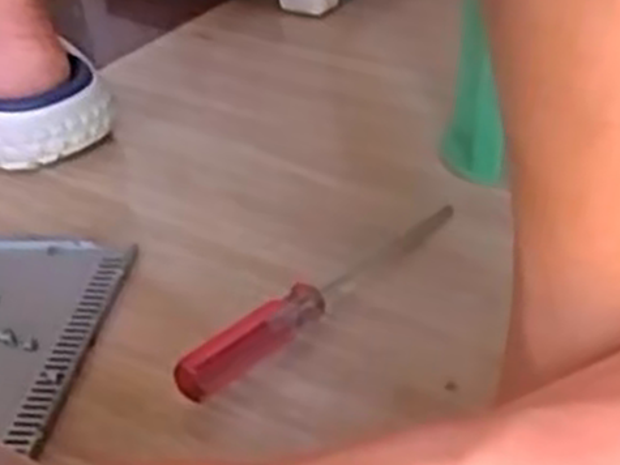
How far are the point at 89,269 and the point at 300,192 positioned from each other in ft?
0.411

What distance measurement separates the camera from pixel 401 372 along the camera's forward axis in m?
0.493

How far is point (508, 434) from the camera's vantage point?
169 mm

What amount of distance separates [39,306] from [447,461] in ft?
1.382

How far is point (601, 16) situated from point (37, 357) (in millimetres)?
414

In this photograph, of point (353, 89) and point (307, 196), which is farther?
point (353, 89)

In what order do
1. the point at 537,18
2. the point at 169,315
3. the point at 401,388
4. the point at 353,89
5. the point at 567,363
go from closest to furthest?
the point at 537,18, the point at 567,363, the point at 401,388, the point at 169,315, the point at 353,89

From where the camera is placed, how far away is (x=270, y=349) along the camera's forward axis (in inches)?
19.32

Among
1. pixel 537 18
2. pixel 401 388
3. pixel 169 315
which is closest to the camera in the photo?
pixel 537 18

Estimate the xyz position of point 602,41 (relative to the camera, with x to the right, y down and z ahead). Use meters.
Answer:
(0.045, -0.030, 0.159)

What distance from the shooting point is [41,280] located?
575 millimetres

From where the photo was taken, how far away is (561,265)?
0.646 feet

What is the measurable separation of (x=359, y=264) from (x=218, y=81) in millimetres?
329

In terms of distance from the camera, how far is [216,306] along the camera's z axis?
55.0 cm

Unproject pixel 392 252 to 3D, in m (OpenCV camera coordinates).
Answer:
(0.045, 0.011, 0.572)

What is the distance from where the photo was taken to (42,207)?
0.658m

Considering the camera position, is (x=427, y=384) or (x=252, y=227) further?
(x=252, y=227)

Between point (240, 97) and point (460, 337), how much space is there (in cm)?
39.5

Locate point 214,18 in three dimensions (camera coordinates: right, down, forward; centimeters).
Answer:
(-7.4, -16.8, 84.2)

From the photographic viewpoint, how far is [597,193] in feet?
0.598

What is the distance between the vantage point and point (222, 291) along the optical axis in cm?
55.8

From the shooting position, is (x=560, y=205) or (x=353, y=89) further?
(x=353, y=89)

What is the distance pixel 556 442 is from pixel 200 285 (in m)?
0.405
